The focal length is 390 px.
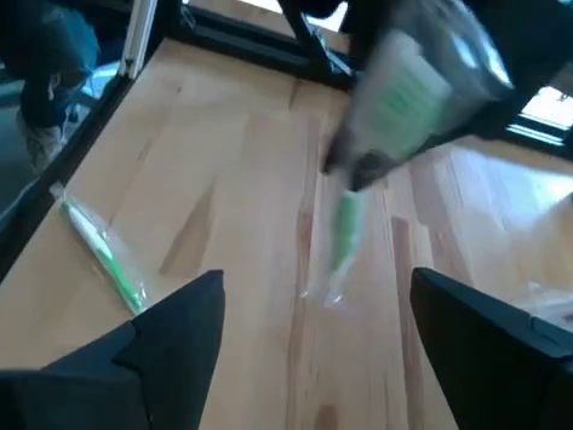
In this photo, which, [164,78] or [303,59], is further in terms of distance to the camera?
[303,59]

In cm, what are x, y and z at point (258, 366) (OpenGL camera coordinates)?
(-2.0, -11.0, -28.4)

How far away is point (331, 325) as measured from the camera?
0.323 metres

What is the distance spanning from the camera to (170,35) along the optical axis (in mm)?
517

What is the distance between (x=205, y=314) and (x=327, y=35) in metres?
0.621

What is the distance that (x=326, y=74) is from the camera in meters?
0.542

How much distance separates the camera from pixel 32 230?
30.5 centimetres

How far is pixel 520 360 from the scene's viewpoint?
0.211ft

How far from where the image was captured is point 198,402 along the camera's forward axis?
0.274 ft

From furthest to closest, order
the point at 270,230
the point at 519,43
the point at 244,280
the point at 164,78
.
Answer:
1. the point at 164,78
2. the point at 270,230
3. the point at 244,280
4. the point at 519,43

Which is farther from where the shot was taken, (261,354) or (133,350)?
(261,354)

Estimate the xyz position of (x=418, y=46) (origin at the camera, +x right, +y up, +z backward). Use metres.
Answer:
(0.042, 0.053, -0.124)

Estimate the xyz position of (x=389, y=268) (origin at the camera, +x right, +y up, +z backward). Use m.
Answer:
(0.099, -0.051, -0.379)

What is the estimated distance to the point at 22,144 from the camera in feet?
4.292

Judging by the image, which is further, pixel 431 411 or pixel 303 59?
pixel 303 59

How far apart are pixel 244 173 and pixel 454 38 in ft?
0.974

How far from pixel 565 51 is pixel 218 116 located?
36.6cm

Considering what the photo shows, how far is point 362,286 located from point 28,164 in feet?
4.294

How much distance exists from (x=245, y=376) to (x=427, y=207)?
0.930 feet

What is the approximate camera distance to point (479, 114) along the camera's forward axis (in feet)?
0.458

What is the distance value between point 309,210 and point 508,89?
0.884 ft

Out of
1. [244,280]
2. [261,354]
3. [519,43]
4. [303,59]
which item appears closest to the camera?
[519,43]

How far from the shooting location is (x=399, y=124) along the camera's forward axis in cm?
12.4
